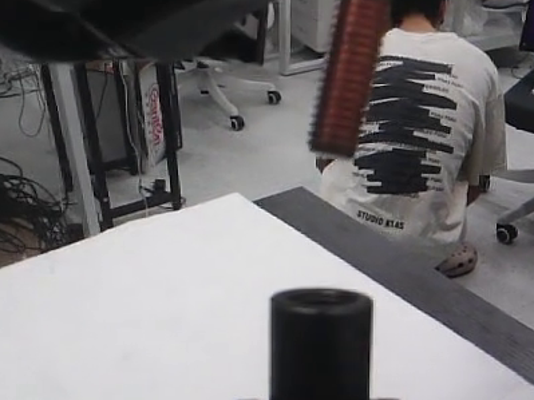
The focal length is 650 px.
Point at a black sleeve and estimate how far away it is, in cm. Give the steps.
Position in the image: (320, 380)
Edges: (271, 394), (369, 397)
Span in the image = √((369 − 271)² + (397 − 394)²) = 98 px
True span ≈ 1.7 cm
Depth = focal length × true span / span in the image = 650 × 1.7 / 98 = 11.3 cm
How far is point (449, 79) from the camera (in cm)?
154.6
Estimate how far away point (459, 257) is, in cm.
191.9
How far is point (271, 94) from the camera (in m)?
3.139
